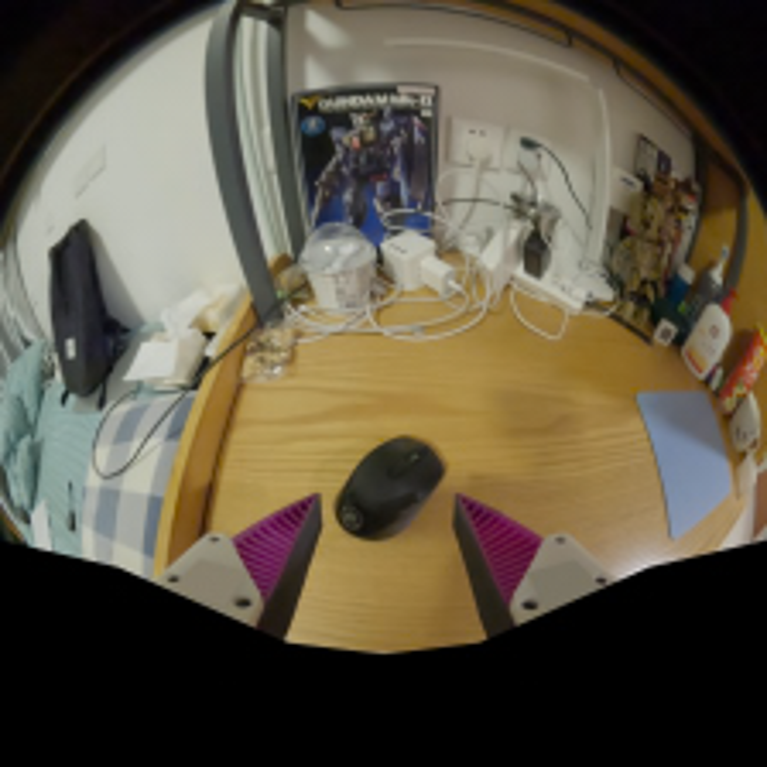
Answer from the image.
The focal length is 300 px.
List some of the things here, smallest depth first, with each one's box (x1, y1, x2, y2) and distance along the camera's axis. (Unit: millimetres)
black computer mouse: [336, 435, 445, 541]; 223 mm
Gundam model box: [291, 82, 438, 247]; 315 mm
white power adapter: [479, 219, 524, 294]; 349 mm
white power strip: [510, 264, 586, 315]; 372 mm
white power adapter: [421, 257, 455, 298]; 373 mm
white power adapter: [380, 229, 435, 291]; 380 mm

